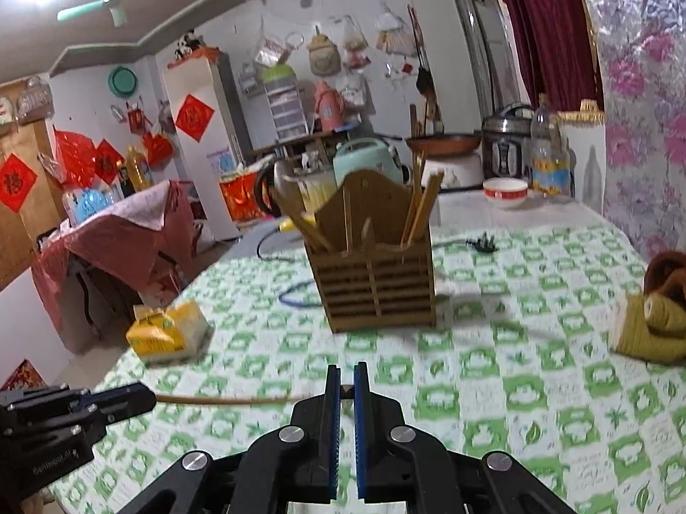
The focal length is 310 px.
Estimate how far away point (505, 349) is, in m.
0.314
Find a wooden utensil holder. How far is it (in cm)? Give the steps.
Position in the image: (382, 285)
Opposite edges: (319, 291), (433, 277)
Apparent span = √((433 − 319)² + (291 − 277)²) = 115 px
True span ≈ 14.0 cm
Depth = focal length × true span / apparent span = 310 × 14.0 / 115 = 37.7 cm
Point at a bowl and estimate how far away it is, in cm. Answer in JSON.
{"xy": [504, 192], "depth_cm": 64.0}
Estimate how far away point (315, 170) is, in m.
0.987
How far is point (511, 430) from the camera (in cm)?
23.1
